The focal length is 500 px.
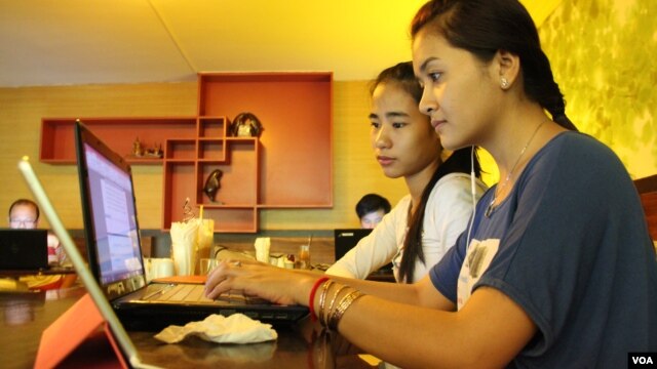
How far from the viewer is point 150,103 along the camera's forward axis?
4133 mm

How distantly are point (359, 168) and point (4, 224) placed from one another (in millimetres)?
2995

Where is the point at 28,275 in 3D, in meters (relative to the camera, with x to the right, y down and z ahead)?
(-1.04, 0.31, 1.71)

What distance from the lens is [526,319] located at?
59cm

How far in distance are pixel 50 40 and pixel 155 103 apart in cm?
95

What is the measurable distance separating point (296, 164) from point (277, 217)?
456 millimetres

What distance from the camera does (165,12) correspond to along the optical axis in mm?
2957

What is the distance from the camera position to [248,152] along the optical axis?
4000 mm

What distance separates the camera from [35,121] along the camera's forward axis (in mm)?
4207

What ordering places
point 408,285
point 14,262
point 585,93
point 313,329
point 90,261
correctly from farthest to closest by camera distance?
1. point 585,93
2. point 14,262
3. point 408,285
4. point 313,329
5. point 90,261

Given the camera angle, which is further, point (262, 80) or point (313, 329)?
point (262, 80)

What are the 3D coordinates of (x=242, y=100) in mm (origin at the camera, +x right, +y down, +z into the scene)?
(-698, -681, 4035)

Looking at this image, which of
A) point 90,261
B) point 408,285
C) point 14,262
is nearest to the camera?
point 90,261

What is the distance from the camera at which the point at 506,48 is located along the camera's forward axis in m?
0.81

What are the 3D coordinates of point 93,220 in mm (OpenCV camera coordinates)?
(-300, 47, 634)

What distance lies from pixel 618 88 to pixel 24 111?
173 inches

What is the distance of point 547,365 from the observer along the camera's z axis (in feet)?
2.10

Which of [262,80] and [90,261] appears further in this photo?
[262,80]

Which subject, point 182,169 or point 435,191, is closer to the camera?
point 435,191

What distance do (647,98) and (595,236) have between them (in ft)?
5.37

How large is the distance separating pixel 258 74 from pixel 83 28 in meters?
1.26

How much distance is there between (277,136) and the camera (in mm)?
4031

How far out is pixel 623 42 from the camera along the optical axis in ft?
6.89
